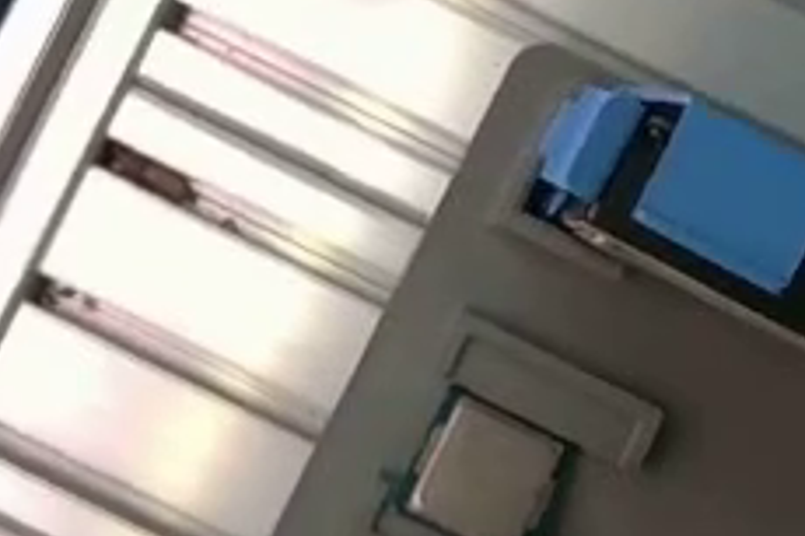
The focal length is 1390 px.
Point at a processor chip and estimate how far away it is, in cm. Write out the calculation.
Pixel: (484, 467)
Edges: (424, 447), (545, 511)
Size in the image = sqrt((545 - 424)**2 + (511 - 447)**2) = 137 px
True size ~ 3.4 cm
Depth = focal length * true size / size in the image = 1390 * 3.4 / 137 = 34.5 cm
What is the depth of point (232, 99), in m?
0.366
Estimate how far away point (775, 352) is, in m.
0.360
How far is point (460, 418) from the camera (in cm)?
35.2
